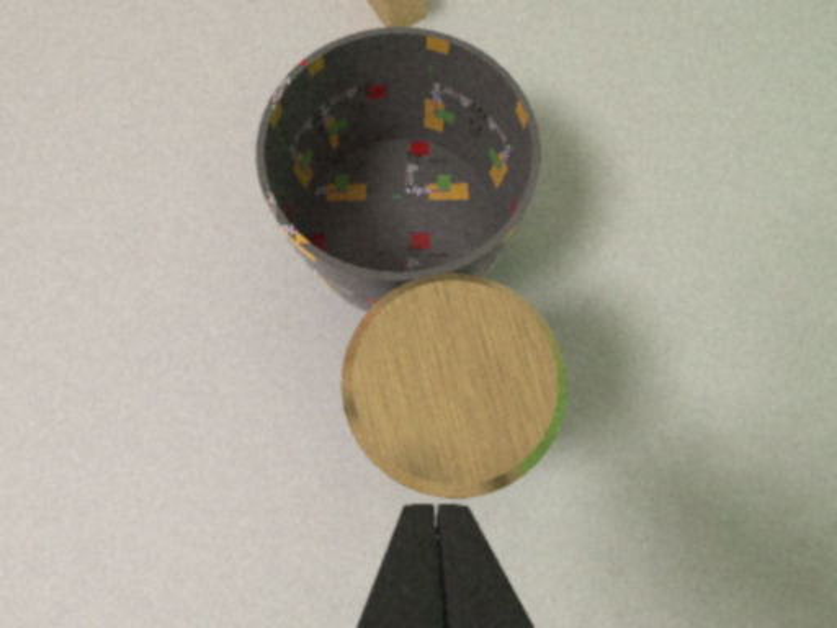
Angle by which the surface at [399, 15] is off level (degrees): 89°
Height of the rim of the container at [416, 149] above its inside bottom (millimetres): 74 mm
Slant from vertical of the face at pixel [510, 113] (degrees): 2°
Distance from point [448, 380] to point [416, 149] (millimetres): 177 mm
